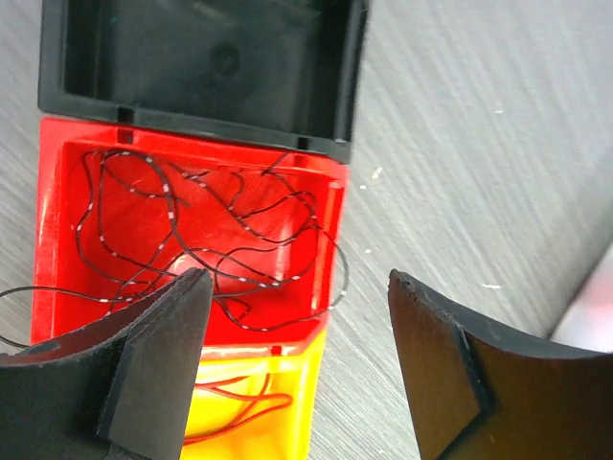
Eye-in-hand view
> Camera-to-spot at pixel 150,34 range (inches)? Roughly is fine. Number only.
9
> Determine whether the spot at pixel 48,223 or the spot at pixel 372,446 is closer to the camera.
spot at pixel 48,223
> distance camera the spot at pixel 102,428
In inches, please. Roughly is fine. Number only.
3
